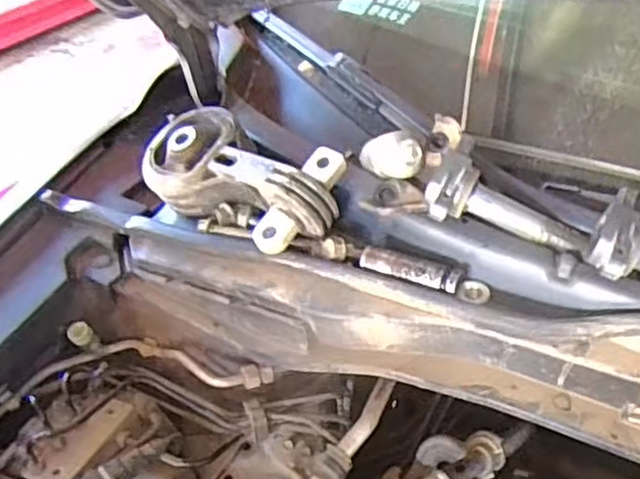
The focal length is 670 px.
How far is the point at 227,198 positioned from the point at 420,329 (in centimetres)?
21.6

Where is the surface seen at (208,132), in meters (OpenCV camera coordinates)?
(-0.095, -0.090, 0.619)

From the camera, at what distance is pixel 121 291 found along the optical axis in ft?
2.047

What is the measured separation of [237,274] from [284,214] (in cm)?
6.9

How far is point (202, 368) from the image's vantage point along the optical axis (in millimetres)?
613

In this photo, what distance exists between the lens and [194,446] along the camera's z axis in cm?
63.1

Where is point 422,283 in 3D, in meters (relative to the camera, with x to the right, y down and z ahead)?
(0.079, 0.034, 0.497)

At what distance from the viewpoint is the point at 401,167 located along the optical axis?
1.817 feet

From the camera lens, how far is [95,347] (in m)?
0.631

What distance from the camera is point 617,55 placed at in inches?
23.25

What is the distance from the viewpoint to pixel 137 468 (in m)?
0.529

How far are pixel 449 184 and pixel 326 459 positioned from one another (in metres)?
0.248

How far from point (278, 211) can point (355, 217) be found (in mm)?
70

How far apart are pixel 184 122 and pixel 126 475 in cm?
31.2

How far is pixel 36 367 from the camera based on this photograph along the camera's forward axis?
2.054 feet

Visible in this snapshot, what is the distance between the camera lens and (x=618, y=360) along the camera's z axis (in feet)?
1.474

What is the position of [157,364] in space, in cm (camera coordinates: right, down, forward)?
(-15.1, 12.1, 64.1)

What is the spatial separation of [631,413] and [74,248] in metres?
0.513
